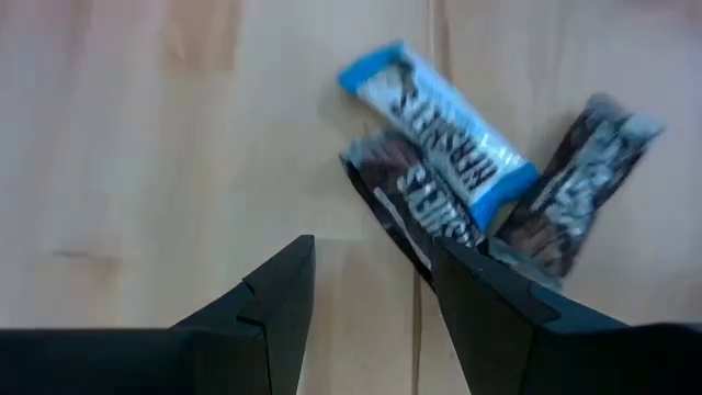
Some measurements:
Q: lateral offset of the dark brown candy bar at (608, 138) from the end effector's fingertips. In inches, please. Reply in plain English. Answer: Roughly 4 inches to the right for the dark brown candy bar at (608, 138).
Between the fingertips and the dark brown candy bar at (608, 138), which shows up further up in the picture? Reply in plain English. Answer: The dark brown candy bar at (608, 138) is further up in the picture.
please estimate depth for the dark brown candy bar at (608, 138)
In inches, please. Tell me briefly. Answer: Estimated at 5 inches.
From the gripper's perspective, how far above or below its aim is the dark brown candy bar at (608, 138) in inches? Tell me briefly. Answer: Looks like 1 inch up.
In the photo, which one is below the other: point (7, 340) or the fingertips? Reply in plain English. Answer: Point (7, 340) appears below the fingertips in the photo.
